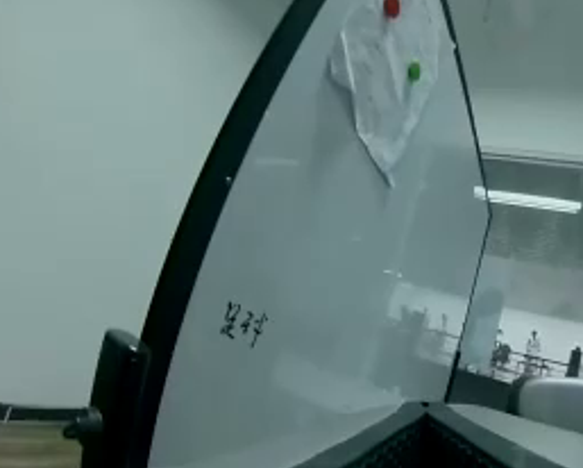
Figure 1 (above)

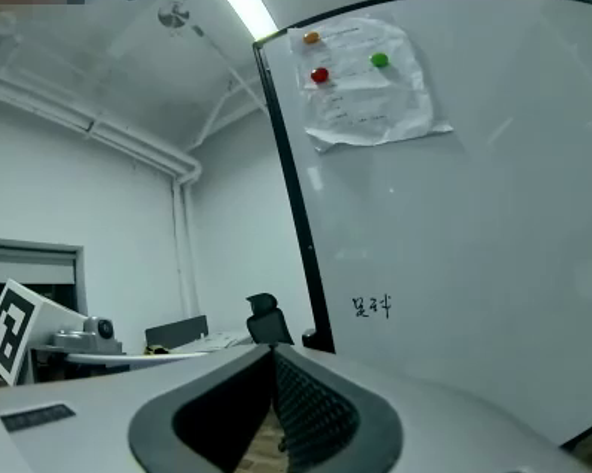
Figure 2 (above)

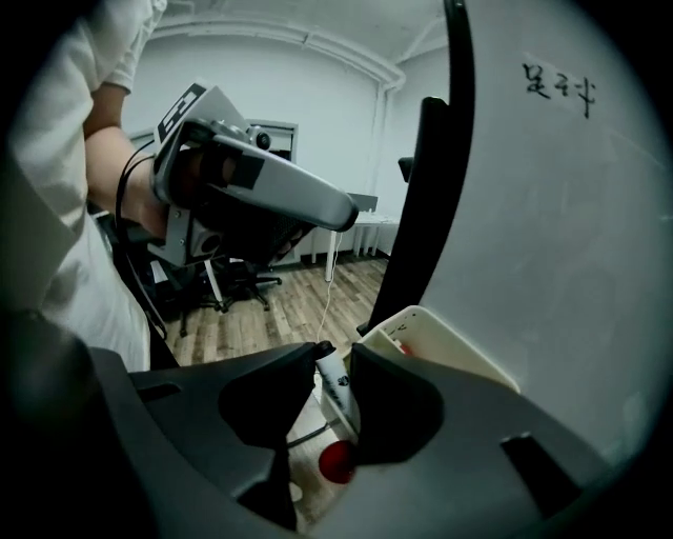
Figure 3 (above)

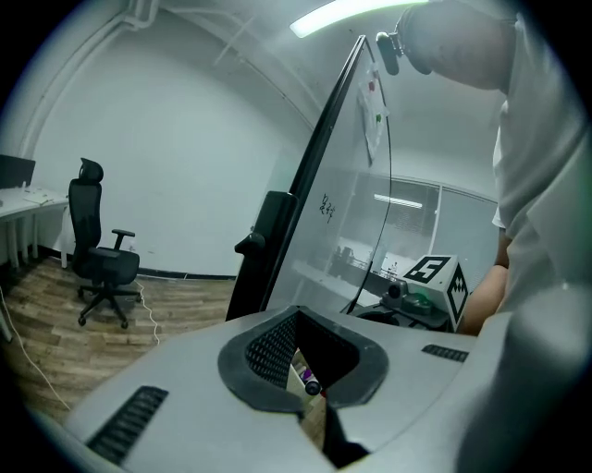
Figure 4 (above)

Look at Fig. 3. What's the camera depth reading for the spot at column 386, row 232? 254.8 cm from the camera.
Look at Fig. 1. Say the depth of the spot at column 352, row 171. Somewhere near 37.0 cm.
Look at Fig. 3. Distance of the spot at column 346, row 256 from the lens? Its depth is about 264.2 cm.
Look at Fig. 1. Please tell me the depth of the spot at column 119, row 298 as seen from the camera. I'd estimate 210.9 cm.
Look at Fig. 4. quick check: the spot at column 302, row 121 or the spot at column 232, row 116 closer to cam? The spot at column 232, row 116.
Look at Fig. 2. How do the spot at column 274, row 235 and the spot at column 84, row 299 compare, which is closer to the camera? Going with the spot at column 84, row 299.
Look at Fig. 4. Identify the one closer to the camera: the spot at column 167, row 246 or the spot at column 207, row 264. The spot at column 167, row 246 is closest.
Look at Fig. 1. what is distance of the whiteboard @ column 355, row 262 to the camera Roughly 40.7 cm.
